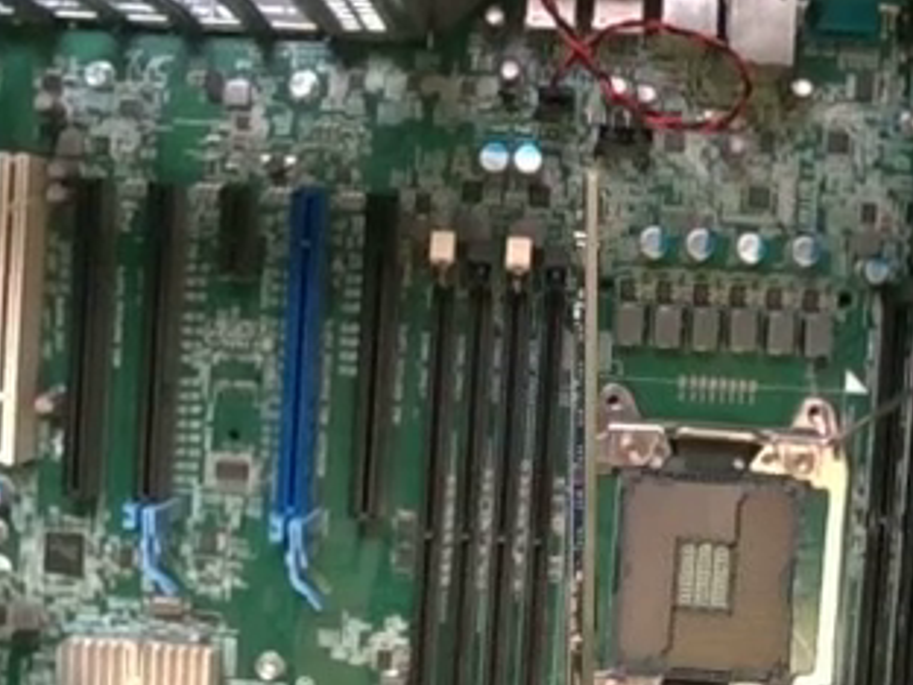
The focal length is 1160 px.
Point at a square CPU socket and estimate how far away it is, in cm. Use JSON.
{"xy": [706, 548], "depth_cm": 32.3}
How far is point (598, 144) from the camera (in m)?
0.322
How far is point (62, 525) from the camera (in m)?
0.332
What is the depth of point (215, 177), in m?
0.328
